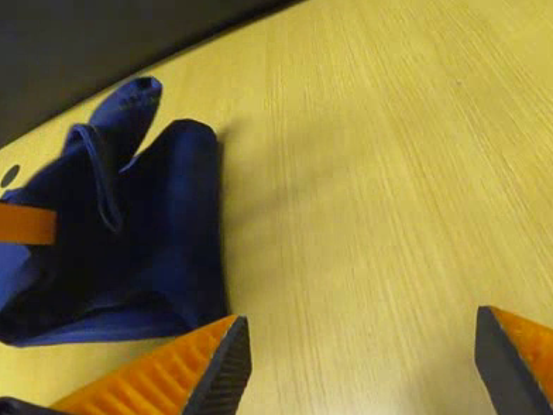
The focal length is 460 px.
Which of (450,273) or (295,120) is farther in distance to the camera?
(295,120)

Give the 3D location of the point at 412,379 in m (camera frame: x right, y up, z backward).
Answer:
(0.076, -0.121, -0.251)

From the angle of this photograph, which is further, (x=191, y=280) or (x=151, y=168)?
(x=151, y=168)

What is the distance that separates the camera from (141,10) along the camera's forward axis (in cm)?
60.6

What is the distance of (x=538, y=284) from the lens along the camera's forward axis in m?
0.243

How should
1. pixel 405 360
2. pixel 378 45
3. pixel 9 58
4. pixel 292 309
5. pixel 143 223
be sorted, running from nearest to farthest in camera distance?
pixel 405 360 < pixel 292 309 < pixel 143 223 < pixel 378 45 < pixel 9 58

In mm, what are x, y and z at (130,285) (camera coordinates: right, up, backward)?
(-120, -75, -357)

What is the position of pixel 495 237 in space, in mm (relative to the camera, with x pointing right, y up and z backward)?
(142, -27, -277)

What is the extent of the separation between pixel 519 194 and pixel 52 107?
770mm

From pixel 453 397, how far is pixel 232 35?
0.612 meters

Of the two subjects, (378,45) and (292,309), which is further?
(378,45)

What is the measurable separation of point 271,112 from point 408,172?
0.192 meters

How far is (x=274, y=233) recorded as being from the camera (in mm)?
372

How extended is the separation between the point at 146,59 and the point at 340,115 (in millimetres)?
414

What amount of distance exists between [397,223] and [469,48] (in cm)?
22.7

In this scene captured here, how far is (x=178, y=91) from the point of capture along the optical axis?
1.992 feet

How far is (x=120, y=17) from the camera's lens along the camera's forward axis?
0.611m

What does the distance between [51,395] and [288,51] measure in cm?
53.2

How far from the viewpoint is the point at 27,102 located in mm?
731

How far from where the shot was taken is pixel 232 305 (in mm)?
347

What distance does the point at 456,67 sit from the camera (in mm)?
391

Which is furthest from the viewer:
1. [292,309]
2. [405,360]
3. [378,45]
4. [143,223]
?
[378,45]

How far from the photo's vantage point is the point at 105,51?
0.662m
